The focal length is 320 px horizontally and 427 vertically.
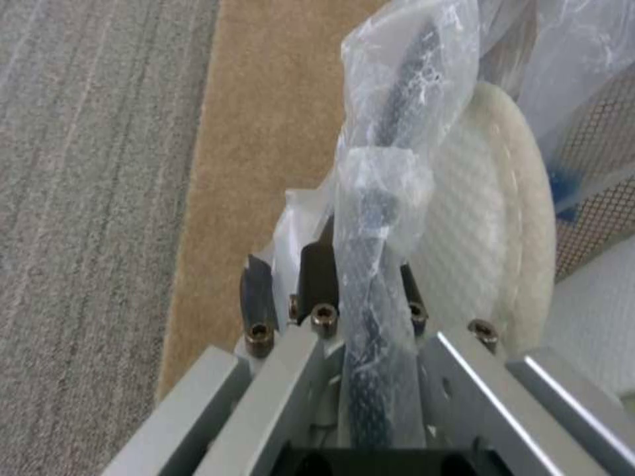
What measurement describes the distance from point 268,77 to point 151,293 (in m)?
0.311

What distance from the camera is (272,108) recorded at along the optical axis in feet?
1.669

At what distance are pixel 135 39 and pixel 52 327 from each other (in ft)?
1.173

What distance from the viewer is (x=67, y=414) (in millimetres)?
334

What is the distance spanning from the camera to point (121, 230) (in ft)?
1.340

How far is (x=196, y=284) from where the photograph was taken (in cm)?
39.5

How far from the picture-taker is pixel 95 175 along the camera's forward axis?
1.406 ft

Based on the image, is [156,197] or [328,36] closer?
[156,197]

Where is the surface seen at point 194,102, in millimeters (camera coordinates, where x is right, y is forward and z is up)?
(-189, 495, 158)

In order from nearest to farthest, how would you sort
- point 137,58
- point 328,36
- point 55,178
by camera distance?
1. point 55,178
2. point 137,58
3. point 328,36

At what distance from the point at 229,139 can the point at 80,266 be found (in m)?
0.226

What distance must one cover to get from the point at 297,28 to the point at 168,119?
26.3 cm

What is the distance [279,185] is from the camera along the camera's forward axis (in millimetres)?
461

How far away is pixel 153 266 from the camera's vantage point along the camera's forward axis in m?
0.399

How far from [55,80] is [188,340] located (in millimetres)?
370

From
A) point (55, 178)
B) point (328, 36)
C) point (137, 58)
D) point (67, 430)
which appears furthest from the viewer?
point (328, 36)

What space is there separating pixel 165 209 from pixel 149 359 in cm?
14.7

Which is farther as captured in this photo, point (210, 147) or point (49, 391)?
point (210, 147)

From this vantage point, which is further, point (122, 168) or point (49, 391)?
point (122, 168)

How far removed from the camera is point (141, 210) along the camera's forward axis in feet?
1.382

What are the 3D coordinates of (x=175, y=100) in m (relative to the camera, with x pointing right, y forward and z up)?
(-0.217, 0.491, 0.159)

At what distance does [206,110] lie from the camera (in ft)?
1.601

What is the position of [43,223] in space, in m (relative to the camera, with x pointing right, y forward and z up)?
(-0.340, 0.396, 0.013)
